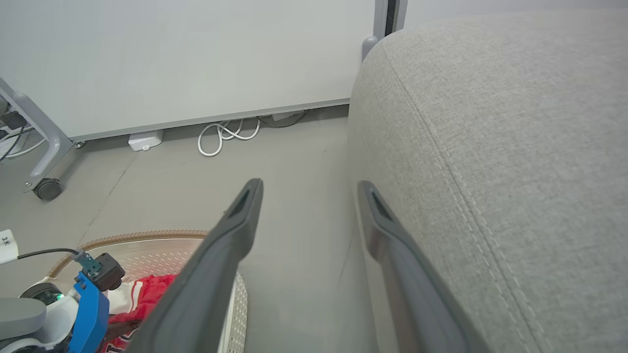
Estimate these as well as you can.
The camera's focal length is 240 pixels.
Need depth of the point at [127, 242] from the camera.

35.9 centimeters.

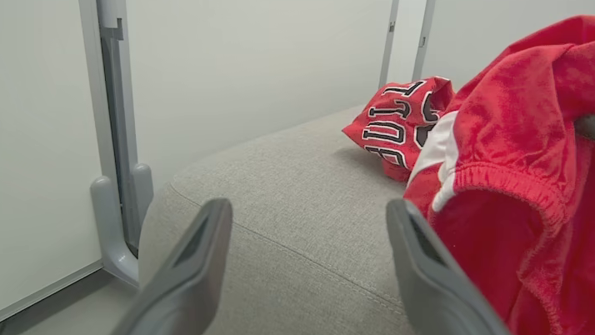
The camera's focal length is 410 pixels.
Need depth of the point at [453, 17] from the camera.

124.9 centimeters.

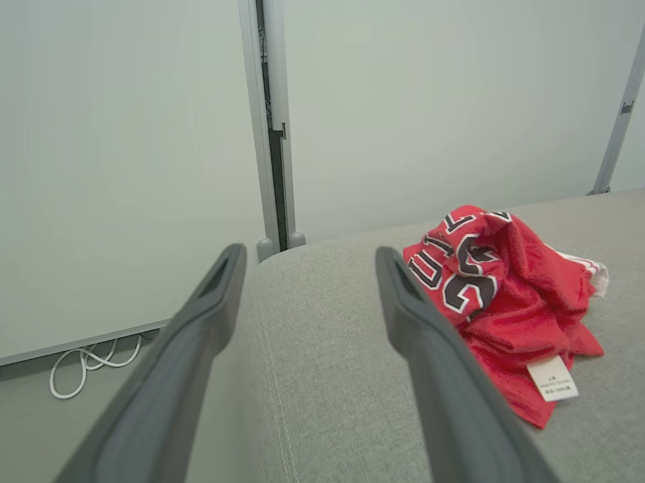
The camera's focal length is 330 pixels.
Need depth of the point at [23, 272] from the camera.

60.9 centimeters.

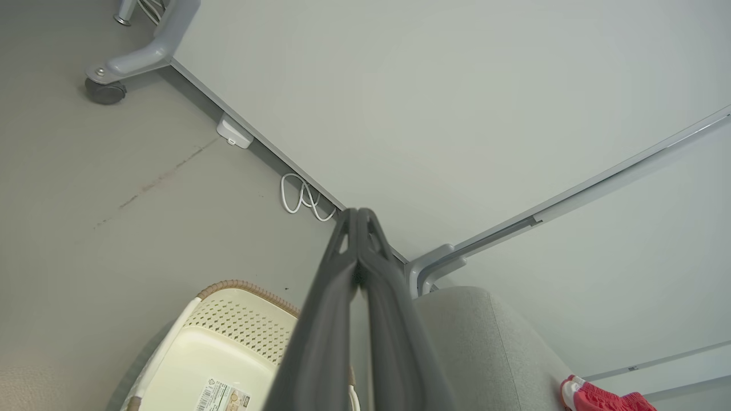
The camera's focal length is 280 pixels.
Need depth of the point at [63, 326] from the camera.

34.3 centimeters.

